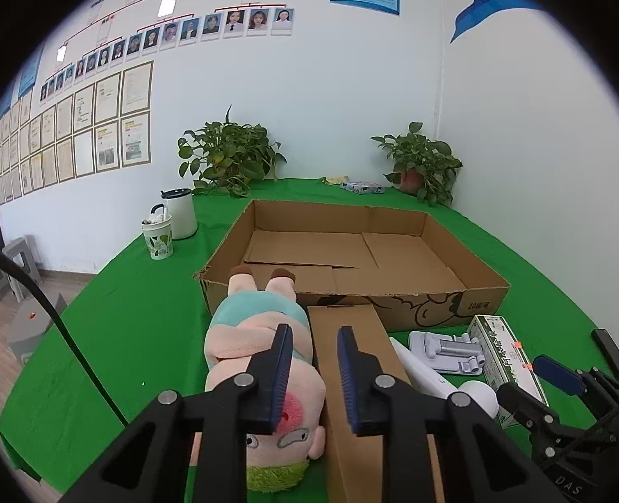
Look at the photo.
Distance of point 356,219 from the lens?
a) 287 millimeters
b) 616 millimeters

b)

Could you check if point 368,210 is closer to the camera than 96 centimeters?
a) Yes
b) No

a)

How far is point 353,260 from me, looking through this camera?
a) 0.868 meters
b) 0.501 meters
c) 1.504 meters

b)

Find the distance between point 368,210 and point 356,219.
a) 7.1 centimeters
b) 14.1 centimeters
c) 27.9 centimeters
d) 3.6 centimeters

d)

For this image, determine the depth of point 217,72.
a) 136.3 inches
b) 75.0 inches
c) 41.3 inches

c)

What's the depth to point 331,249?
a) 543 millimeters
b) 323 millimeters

a)

